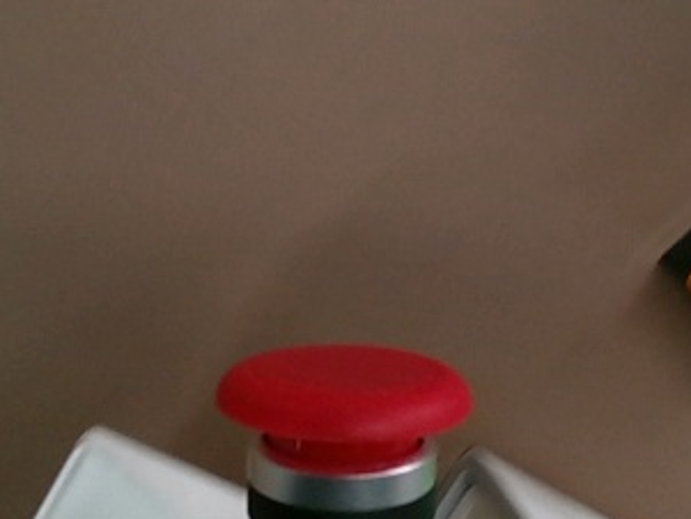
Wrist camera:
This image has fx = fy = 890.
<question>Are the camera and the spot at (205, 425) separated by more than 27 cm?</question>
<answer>yes</answer>
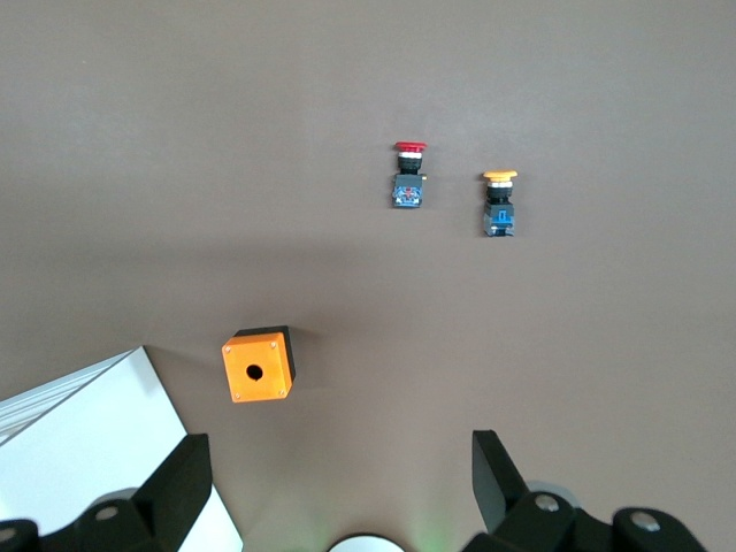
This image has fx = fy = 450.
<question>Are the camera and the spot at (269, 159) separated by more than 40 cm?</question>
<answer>yes</answer>
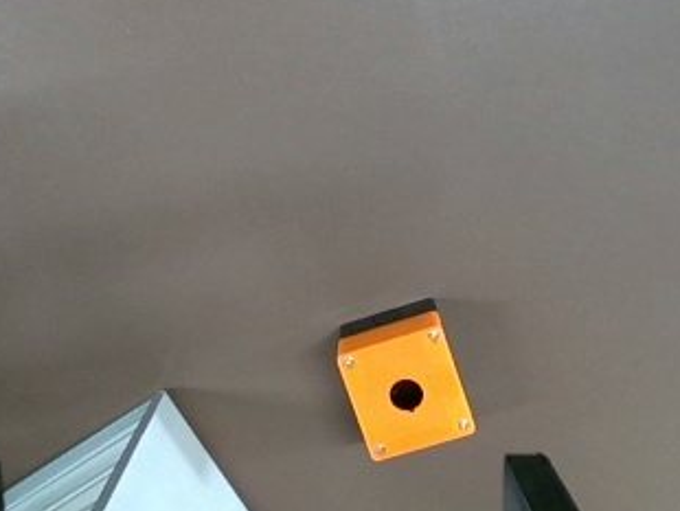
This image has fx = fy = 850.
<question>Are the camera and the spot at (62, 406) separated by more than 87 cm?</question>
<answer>no</answer>
